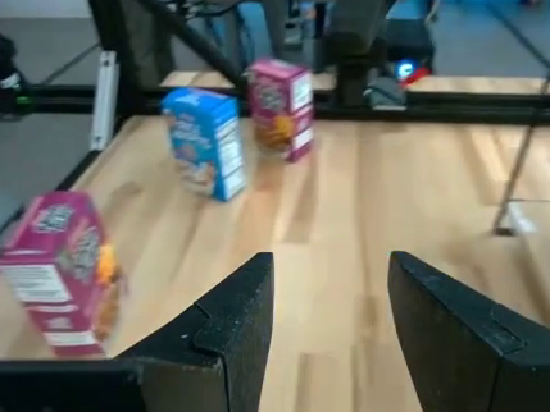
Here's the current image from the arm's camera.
Q1. I need the depth offset of the point at <349, 366> relative to the point at <235, 296>, please.
A1. 25.6 centimetres

Q2. Can you tell if the point at <504, 280> is more than 28 centimetres away from the camera?
A2. yes

Q3. I'm wondering how far the point at <504, 280> is from the point at <349, 366>.
A3. 18.0 centimetres

Q4. Please tell me the depth of the point at <230, 128> as seen from the camera.
A4. 46.7 centimetres

Q5. Depth of the point at <226, 269> from the viewer?
A5. 42.5 centimetres

Q6. For the point at <453, 46> and the point at <191, 108>, which is farther from the camera?
A6. the point at <453, 46>

